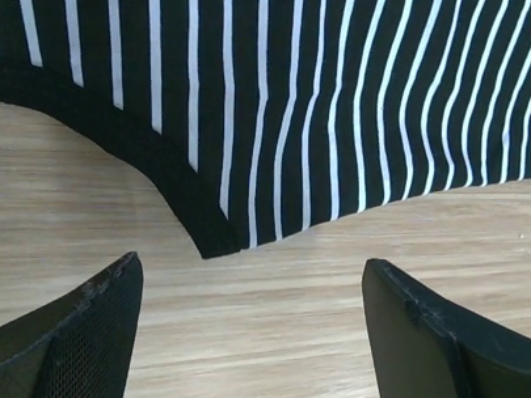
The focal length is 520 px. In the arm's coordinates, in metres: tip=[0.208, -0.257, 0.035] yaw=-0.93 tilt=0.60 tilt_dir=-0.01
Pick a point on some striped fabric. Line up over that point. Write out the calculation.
Striped fabric: at (340, 54)
Going straight down, the gripper lands at: (229, 238)
Error right in the picture ≈ 0.037 m
Error up in the picture ≈ 0.056 m
Picture right, in the arm's axes = (cos(yaw), sin(yaw)) = (cos(-0.93), sin(-0.93)) = (0.598, -0.802)
Picture up, in the arm's axes = (-sin(yaw), cos(yaw)) = (0.802, 0.598)
Move = error right × picture right + error up × picture up = 0.037 × (0.598, -0.802) + 0.056 × (0.802, 0.598) = (0.067, 0.004) m
Target = tip + move = (0.208, -0.257) + (0.067, 0.004) = (0.275, -0.253) m
Length of the move = √(0.067² + 0.004²) = 0.067 m
Lined up before moving (within 0.02 m)? 0.067 ≥ 0.02, so no
